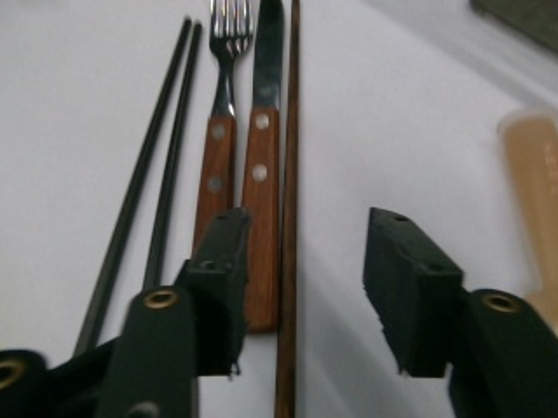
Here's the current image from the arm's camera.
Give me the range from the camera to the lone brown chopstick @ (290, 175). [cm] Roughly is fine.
Its depth is about 16 cm.
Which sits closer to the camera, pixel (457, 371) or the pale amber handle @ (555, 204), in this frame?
Should be pixel (457, 371).
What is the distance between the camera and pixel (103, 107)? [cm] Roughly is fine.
Its depth is about 19 cm.
